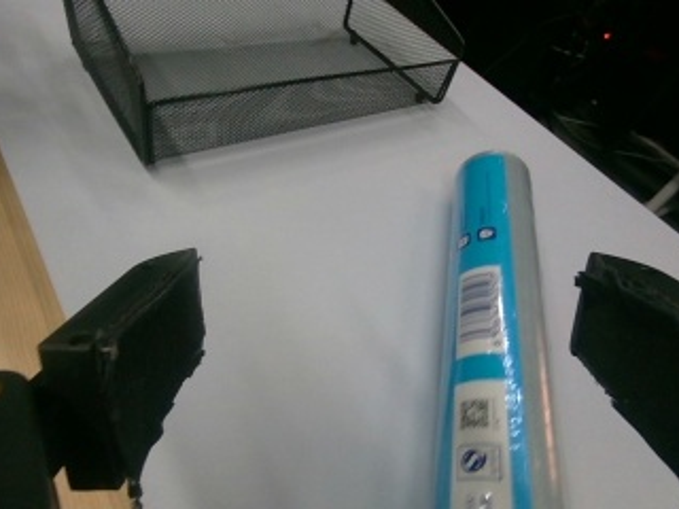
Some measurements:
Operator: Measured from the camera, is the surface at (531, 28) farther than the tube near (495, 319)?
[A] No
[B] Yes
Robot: [B] Yes
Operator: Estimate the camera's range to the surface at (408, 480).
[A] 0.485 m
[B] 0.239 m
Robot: [B] 0.239 m
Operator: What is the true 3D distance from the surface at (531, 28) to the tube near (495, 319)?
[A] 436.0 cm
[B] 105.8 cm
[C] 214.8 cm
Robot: [C] 214.8 cm
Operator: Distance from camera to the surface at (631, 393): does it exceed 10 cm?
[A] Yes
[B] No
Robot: [B] No
